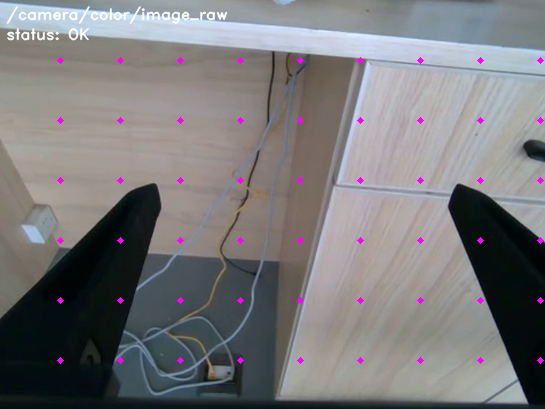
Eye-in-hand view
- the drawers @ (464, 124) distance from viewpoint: 27.2 centimeters
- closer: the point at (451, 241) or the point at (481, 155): the point at (481, 155)
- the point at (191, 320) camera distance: 117.3 centimeters
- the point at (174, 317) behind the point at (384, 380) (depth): 49.3 centimeters
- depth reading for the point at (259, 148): 96.8 centimeters
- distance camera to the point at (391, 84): 25.1 centimeters
